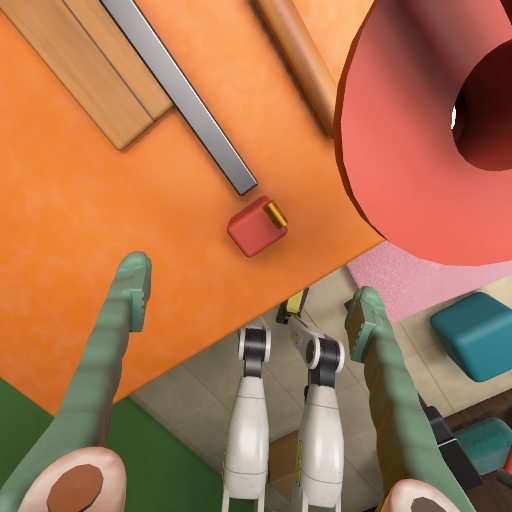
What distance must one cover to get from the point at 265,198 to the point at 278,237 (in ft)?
0.185

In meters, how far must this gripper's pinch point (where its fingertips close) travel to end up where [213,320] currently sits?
0.349

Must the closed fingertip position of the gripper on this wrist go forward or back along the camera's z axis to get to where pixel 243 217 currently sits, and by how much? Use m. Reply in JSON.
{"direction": "forward", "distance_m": 0.183}

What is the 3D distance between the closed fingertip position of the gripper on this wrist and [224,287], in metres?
0.309

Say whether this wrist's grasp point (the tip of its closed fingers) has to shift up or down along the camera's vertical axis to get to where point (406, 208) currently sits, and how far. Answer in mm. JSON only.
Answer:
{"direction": "up", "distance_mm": 49}

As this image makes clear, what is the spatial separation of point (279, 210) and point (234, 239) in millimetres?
88

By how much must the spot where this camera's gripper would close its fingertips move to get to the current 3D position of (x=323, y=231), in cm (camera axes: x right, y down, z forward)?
(11.1, -6.2, 26.7)

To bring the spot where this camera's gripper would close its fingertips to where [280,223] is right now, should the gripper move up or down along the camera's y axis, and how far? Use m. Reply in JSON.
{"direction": "up", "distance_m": 0.059}

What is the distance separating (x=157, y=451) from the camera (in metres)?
1.487

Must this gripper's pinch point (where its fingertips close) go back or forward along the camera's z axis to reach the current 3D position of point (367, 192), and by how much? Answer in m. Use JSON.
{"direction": "back", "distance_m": 0.026}

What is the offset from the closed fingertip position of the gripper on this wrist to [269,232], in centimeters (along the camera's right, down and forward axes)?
(2.0, -5.4, 18.7)

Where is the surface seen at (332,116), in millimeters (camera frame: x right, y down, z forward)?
(98, -179, 352)

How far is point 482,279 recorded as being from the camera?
120.4 centimetres

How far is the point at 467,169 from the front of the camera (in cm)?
14.5

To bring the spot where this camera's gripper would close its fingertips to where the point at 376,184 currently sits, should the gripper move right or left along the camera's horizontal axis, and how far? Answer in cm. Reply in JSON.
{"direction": "right", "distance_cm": 6.7}

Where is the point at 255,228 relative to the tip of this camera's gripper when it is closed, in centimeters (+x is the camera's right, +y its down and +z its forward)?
(0.1, -5.9, 18.5)

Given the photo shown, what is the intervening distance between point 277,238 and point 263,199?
5.6 centimetres

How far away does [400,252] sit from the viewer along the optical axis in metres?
1.173

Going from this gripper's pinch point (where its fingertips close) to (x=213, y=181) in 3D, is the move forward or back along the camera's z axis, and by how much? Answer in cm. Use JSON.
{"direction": "forward", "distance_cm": 23.8}

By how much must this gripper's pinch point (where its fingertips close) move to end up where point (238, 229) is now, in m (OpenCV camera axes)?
(-0.021, -0.057, 0.186)
